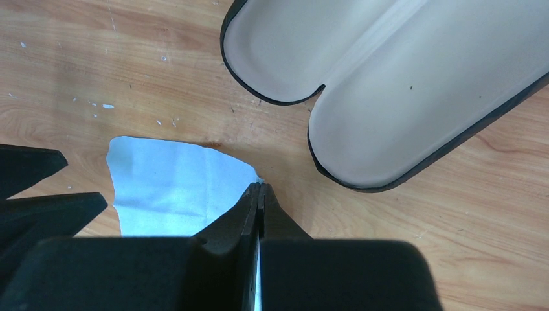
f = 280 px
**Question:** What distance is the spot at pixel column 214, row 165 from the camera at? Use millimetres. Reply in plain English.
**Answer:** Roughly 179 mm from the viewpoint.

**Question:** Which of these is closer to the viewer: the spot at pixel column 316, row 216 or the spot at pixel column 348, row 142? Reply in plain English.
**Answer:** The spot at pixel column 348, row 142 is nearer the lens.

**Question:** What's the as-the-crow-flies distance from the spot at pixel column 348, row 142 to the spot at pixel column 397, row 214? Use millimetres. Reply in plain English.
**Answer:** Estimated: 56 mm.

